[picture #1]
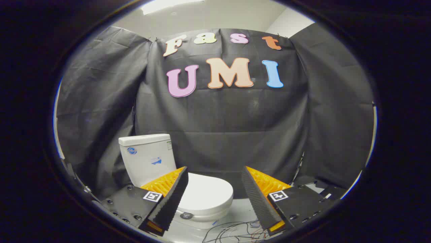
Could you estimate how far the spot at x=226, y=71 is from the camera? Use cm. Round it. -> about 74 cm
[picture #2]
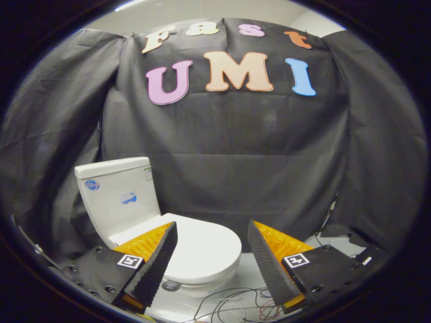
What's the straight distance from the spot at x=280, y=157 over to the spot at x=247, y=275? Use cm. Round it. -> about 71 cm
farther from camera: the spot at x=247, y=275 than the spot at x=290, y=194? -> no
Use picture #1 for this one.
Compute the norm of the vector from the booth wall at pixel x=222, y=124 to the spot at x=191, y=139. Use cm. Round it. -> about 28 cm
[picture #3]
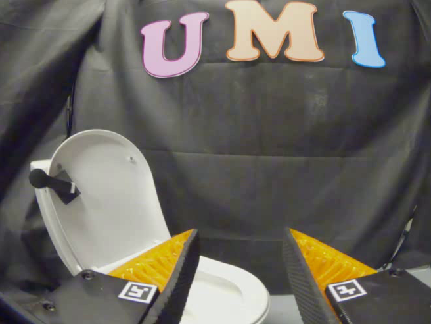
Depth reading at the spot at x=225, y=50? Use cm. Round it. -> about 65 cm
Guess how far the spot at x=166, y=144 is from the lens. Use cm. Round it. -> about 80 cm
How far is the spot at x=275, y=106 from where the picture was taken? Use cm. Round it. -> about 67 cm
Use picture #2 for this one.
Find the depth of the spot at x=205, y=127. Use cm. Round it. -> about 72 cm
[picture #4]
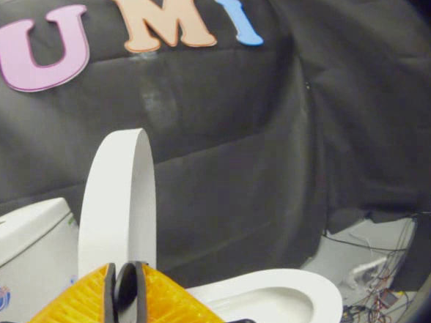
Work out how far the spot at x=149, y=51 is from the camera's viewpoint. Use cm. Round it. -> about 63 cm
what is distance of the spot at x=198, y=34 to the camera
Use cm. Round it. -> about 70 cm
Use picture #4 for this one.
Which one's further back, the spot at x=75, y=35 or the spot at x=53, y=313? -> the spot at x=75, y=35
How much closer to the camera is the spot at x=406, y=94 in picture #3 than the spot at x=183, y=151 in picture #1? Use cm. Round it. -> 33 cm
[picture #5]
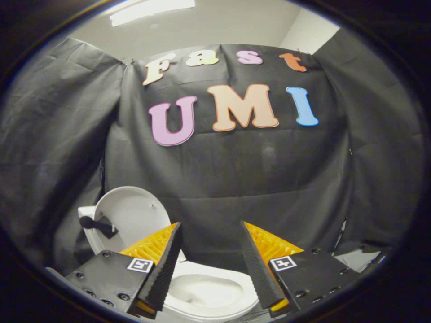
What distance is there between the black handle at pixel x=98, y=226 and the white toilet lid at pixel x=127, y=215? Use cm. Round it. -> about 13 cm
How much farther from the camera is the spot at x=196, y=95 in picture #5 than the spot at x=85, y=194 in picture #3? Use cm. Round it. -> 26 cm
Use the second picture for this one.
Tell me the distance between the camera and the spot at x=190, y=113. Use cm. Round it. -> about 72 cm
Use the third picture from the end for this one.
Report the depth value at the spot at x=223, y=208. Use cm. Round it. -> about 79 cm
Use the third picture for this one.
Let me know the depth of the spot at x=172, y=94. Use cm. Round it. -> about 75 cm
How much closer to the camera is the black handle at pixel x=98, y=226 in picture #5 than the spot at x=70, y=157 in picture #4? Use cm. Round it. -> 26 cm
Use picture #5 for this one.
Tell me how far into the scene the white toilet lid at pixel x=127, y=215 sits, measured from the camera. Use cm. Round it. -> about 41 cm
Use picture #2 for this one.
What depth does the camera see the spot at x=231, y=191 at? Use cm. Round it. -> about 77 cm
